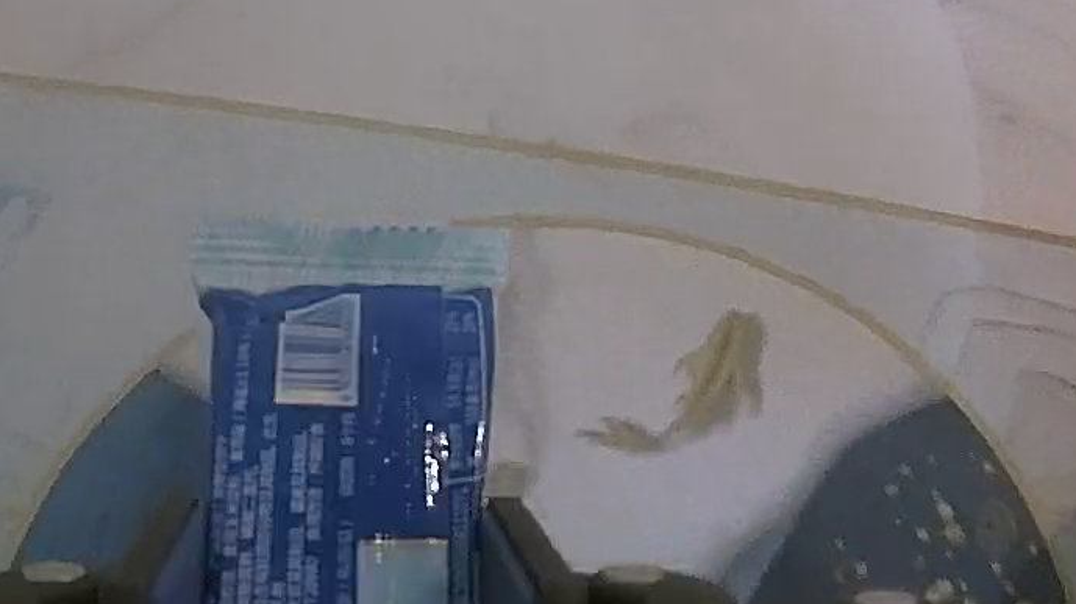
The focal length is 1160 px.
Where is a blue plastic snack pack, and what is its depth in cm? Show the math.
Position in the image: (352, 345)
Endpoints: (212, 483), (480, 494)
Size in pixels = √((480 - 212)² + (494 - 483)²) = 268 px
Real size ≈ 3.0 cm
Depth = focal length × real size / size in pixels = 1160 × 3.0 / 268 = 13.0 cm
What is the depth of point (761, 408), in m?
0.251
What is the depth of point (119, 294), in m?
0.272
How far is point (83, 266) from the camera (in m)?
0.276
